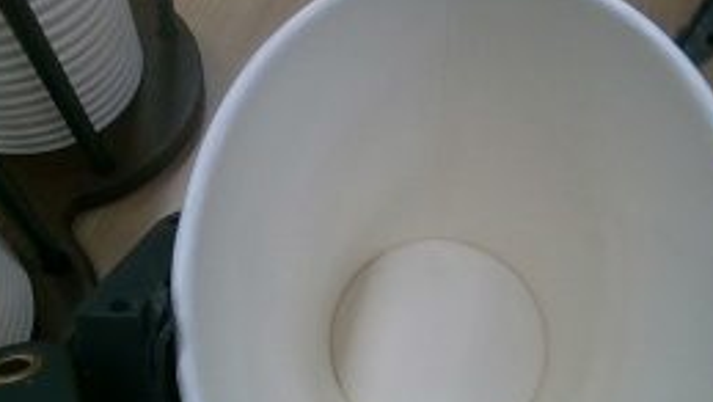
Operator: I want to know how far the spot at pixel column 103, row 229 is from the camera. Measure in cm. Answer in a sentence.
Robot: The spot at pixel column 103, row 229 has a depth from the camera of 21.0 cm.
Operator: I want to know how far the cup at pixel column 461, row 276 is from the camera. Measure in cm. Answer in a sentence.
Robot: The cup at pixel column 461, row 276 has a depth from the camera of 14.1 cm.
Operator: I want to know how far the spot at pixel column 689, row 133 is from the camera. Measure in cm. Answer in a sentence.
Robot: The spot at pixel column 689, row 133 has a depth from the camera of 7.5 cm.
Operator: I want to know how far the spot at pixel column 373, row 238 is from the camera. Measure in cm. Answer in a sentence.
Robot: The spot at pixel column 373, row 238 has a depth from the camera of 13.3 cm.
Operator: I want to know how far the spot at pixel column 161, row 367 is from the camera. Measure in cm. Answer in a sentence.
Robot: The spot at pixel column 161, row 367 has a depth from the camera of 6.9 cm.
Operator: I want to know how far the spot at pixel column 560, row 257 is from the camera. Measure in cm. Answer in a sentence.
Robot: The spot at pixel column 560, row 257 has a depth from the camera of 10.9 cm.
